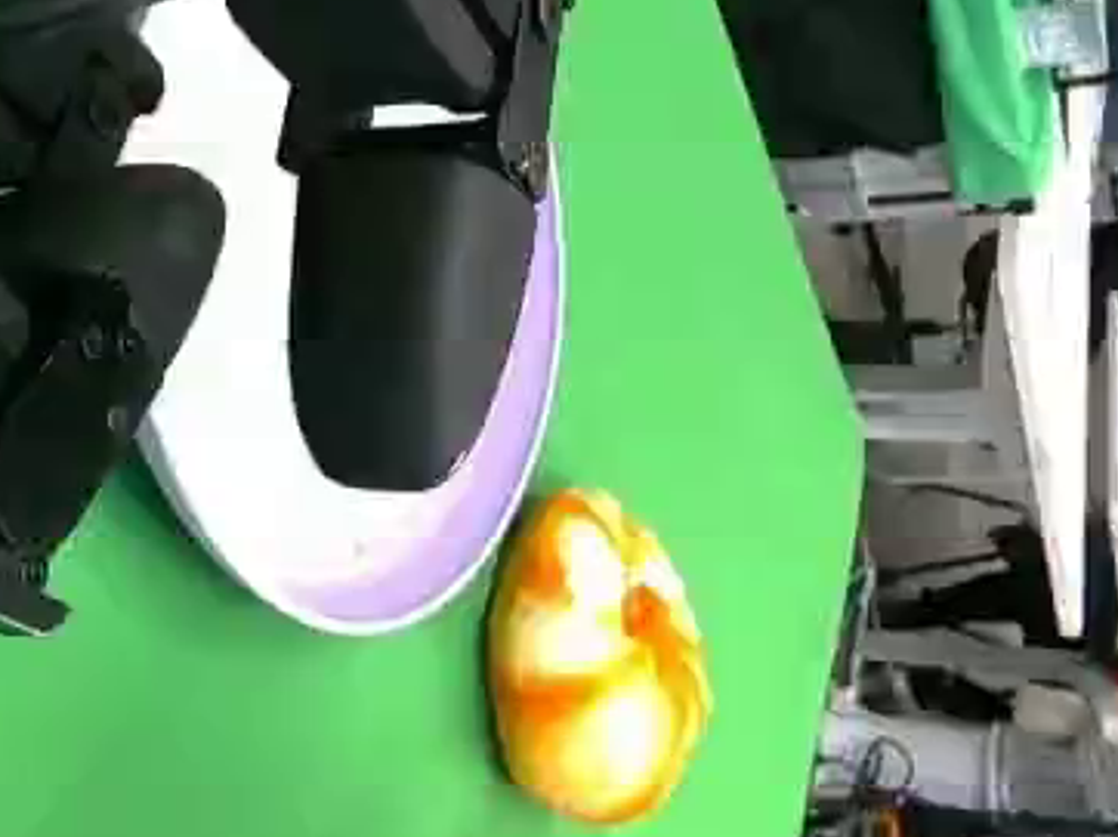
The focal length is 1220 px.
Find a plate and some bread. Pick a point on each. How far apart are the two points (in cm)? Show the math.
Plate: at (437, 520), depth ≈ 35.5 cm
Bread: at (597, 656), depth ≈ 38.1 cm
Gap across the image ≈ 7.1 cm
Depth gap = 38.1 − 35.5 = 2.6 cm
Distance = √(gap across the image² + depth gap²) = √(7.1² + 2.6²) = 7.6 cm
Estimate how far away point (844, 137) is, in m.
1.07
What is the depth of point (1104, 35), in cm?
100.0
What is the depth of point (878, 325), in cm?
348.0
